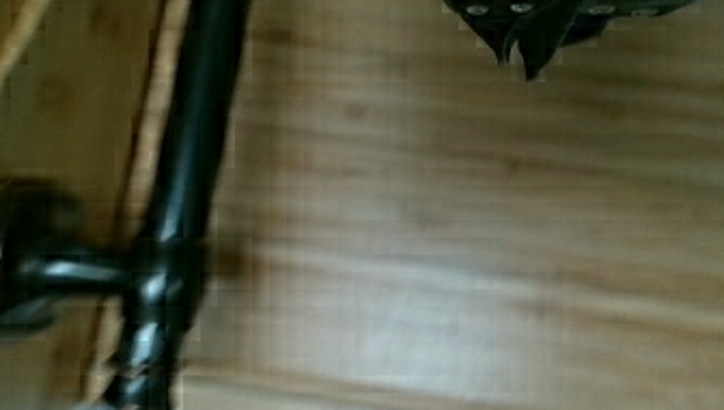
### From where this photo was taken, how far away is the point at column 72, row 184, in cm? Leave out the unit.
25.7

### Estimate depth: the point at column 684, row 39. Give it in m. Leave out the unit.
0.280

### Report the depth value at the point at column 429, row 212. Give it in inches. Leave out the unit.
11.3

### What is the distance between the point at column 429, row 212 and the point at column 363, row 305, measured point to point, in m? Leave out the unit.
0.049

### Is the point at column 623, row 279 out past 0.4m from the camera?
No.

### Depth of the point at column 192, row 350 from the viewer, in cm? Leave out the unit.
29.4

